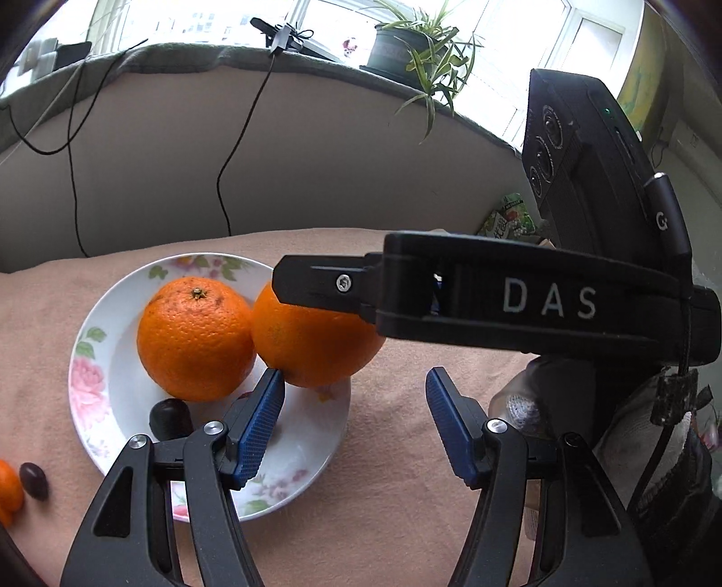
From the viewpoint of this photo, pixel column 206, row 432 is 2.7 inches away.
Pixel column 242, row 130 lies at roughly 10.3 inches from the camera.
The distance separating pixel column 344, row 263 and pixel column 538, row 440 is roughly 3.3 inches.
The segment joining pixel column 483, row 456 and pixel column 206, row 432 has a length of 3.2 inches.
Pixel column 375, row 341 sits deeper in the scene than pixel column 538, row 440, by 2.5 inches.
